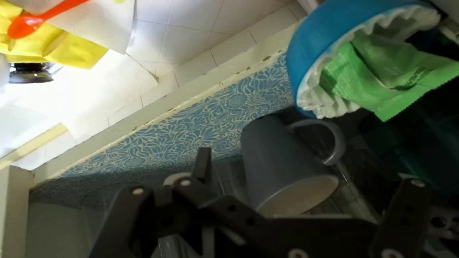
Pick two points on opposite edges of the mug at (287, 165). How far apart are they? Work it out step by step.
Actual size ≈ 9.4 cm
Opposite edges: (244, 165), (331, 165)
Size in the image = 331 - 244 = 87 px
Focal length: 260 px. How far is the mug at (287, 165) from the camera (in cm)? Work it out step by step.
Distance = focal length * actual size / size in the image = 260 * 9.4 / 87 = 28.1 cm
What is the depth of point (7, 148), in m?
0.757
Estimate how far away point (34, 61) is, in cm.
50.2
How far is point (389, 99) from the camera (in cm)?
22.7
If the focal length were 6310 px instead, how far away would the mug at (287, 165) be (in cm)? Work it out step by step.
Distance = focal length * actual size / size in the image = 6310 * 9.4 / 87 = 681.8 cm
